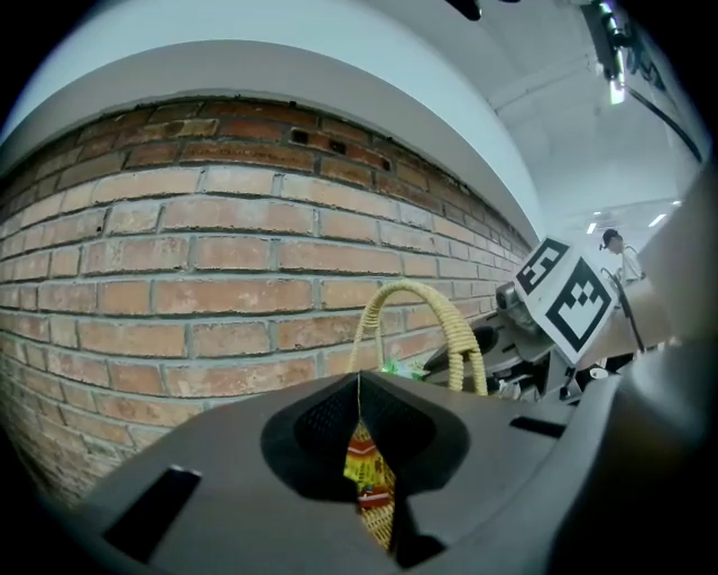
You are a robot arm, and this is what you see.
(1) Report the depth value at the point at [214, 383].
Solution: 0.179m
(2) In this image, which is closer: the point at [439, 279] or the point at [426, 381]?
Solution: the point at [426, 381]
(3) how much further is the point at [220, 221] than the point at [485, 327] from the cam
Solution: 0.028m
(4) What's the length of the vector from the point at [342, 178] to the point at [214, 383]?
Solution: 0.399m
(5) Estimate the true distance between the point at [426, 381] and the point at [439, 279].
Solution: 0.305m
(6) Which is at less depth: the point at [228, 310] or the point at [342, 178]?
Solution: the point at [228, 310]
(7) Distance from the point at [220, 221] to the point at [485, 327]?
Solution: 0.369m
